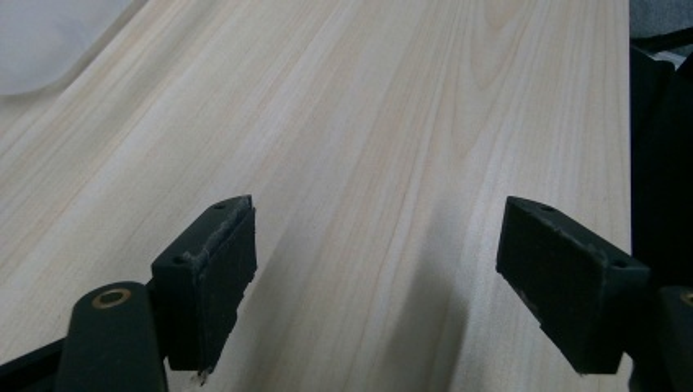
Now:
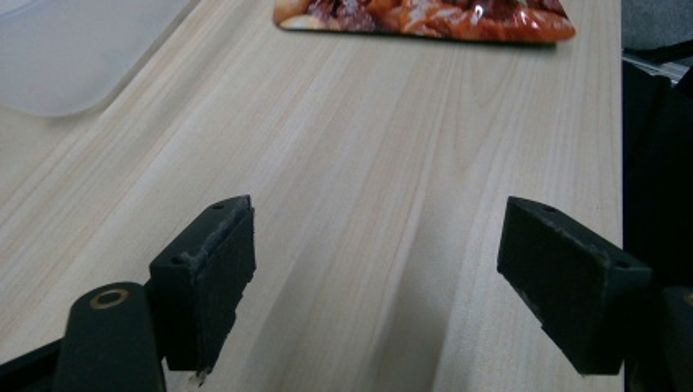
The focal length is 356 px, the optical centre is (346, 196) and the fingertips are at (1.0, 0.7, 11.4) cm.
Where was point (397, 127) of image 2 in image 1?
[390, 110]
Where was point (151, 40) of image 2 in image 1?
[117, 12]
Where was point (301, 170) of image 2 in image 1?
[284, 157]
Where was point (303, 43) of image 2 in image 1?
[289, 17]
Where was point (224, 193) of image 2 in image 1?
[199, 182]
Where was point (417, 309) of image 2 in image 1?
[411, 310]
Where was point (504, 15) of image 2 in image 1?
out of view
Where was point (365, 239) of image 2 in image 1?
[354, 232]
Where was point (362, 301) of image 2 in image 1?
[350, 301]
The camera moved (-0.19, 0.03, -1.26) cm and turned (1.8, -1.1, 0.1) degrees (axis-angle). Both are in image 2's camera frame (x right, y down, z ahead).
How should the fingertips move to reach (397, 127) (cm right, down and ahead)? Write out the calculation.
Same point in image 1: (390, 110)
Lens distortion: small
Without the rotation = (390, 110) rotated by (-1.8, 1.1, -0.1) degrees = (396, 121)
Shift in y = 121 - 127 = -6 px, too small to triangulate
Depth ≈ 16.2 cm
Right of the camera = (x - centre x) × depth / focal length = (397 - 346) × 16.2 / 356 = 2.3 cm
Down from the camera = (y - centre y) × depth / focal length = (127 - 196) × 16.2 / 356 = -3.1 cm
Offset = (right, down, depth) - fingertips = (2.3, -3.1, 16.2) - (1.0, 0.7, 11.4) = (1.3, -3.8, 4.8) cm
Between the fingers? no
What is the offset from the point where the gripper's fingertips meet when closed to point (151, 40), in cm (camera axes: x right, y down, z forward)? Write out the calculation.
Same point in image 1: (117, 12)
Lens distortion: small
Without the rotation = (117, 12) rotated by (-1.8, 1.1, -0.1) degrees = (130, 28)
Shift in x = 130 - 151 = -21 px
Pixels from centre = 130 - 346 = -216 px
Depth = (focal length × move right - pixels from centre × move ahead) / shift = (356 × (-0.19) - (-216) × (-1.26)) / (-21) = (-67.64 - 272.16) / (-21) = -339.8 / (-21) = 16.2 cm
Right of the camera ≈ -9.0 cm
Down from the camera ≈ -7.2 cm
Offset = (right, down, depth) - fingertips = (-9.0, -7.2, 16.2) - (1.0, 0.7, 11.4) = (-10.0, -7.9, 4.8) cm
Between the fingers? no
